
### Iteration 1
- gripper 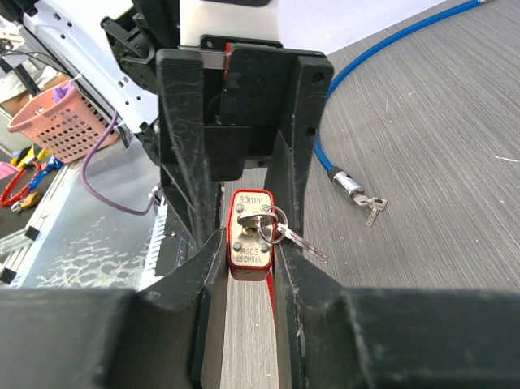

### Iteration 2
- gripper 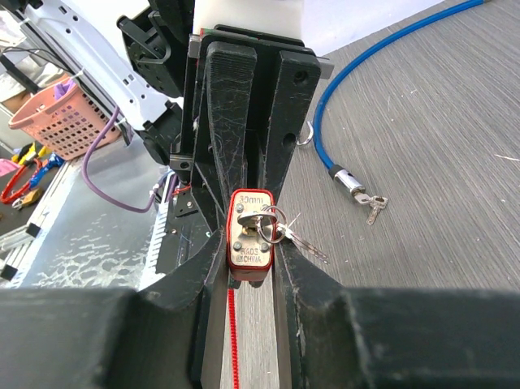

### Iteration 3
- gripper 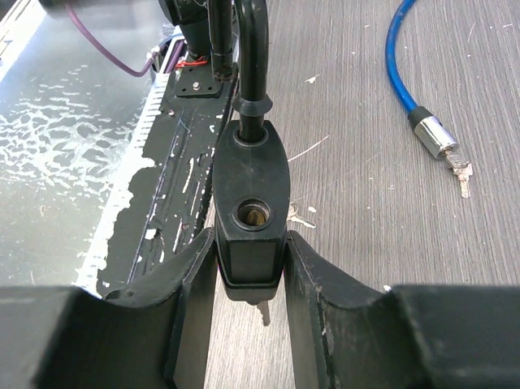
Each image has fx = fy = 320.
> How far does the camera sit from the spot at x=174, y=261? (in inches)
4.0 in
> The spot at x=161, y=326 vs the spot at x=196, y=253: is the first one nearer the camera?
Yep
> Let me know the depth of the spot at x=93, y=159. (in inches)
17.3 in
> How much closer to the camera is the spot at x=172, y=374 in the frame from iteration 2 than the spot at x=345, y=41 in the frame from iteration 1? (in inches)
24.8 in
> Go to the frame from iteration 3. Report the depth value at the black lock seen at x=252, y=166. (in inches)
4.2 in
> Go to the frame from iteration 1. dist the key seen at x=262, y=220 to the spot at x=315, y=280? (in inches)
1.7 in
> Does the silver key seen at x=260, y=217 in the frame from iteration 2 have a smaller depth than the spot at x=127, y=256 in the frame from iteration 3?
Yep
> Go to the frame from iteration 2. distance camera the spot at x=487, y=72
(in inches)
17.7 in
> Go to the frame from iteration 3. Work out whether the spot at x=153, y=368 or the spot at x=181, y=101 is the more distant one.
The spot at x=181, y=101
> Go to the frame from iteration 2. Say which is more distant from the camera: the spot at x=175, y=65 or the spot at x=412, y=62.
The spot at x=412, y=62
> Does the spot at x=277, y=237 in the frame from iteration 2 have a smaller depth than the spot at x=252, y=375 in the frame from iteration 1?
Yep
